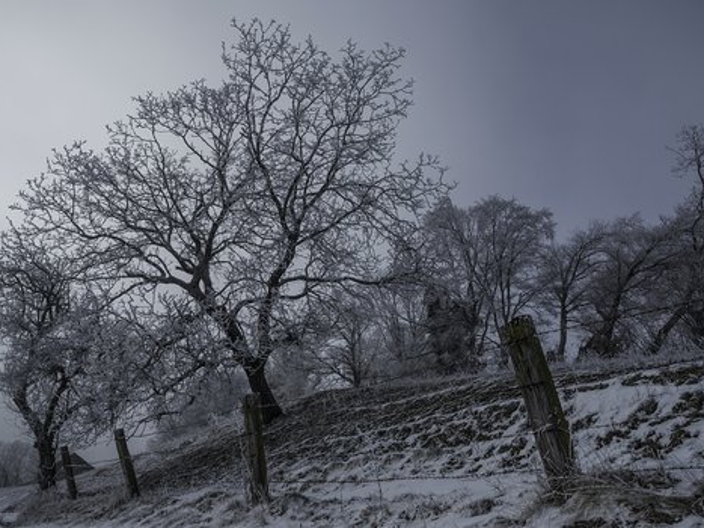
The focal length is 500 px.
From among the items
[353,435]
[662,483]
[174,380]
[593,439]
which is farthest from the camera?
[174,380]

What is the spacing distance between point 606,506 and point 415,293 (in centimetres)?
1191

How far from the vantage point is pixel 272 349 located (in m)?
12.4

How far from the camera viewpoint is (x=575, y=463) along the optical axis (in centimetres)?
370

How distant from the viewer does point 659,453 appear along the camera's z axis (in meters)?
4.36

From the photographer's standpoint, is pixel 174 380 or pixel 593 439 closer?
pixel 593 439

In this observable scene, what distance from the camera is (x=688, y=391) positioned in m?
5.34

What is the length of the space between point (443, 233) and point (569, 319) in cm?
891

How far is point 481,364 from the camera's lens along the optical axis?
62.7 feet

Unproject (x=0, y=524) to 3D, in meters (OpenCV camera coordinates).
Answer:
(-9.00, 6.66, 12.74)

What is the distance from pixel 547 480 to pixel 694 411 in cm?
221

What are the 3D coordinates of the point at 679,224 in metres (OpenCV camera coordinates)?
(15.02, -1.83, 23.18)

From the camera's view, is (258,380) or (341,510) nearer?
(341,510)

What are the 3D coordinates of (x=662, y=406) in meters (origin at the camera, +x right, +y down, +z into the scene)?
(3.23, 1.48, 5.26)

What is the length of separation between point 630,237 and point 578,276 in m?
3.34

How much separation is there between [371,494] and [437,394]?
5.06 meters

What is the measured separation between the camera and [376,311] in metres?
15.0

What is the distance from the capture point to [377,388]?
15.3 m

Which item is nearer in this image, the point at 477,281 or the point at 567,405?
the point at 567,405

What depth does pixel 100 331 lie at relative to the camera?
1166 cm

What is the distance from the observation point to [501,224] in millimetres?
27667

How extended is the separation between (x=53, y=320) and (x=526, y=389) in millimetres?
14832

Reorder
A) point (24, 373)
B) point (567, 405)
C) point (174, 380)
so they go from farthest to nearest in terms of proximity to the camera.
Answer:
1. point (24, 373)
2. point (174, 380)
3. point (567, 405)
